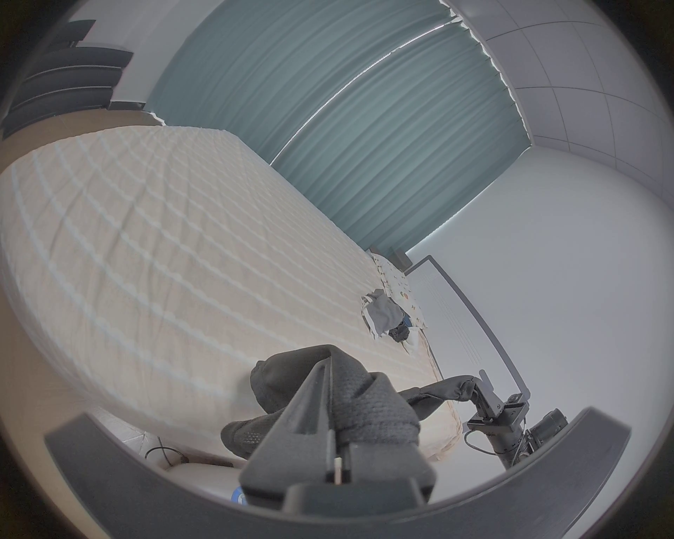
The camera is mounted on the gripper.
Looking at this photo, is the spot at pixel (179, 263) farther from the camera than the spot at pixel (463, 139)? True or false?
false
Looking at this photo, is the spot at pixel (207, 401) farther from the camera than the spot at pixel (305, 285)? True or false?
false
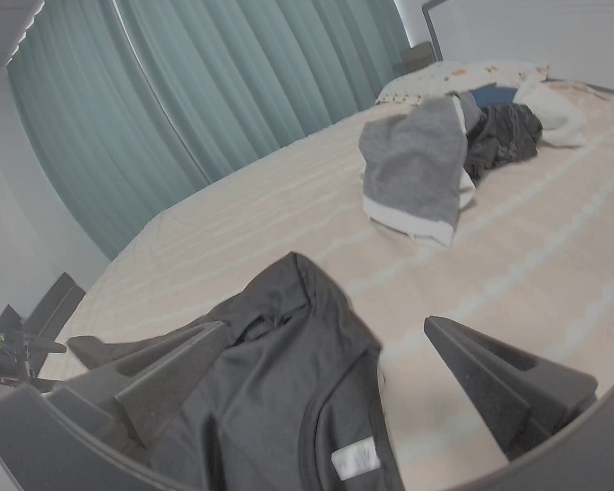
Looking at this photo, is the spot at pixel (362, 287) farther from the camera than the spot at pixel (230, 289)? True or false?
false
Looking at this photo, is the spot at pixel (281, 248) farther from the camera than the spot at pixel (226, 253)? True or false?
false
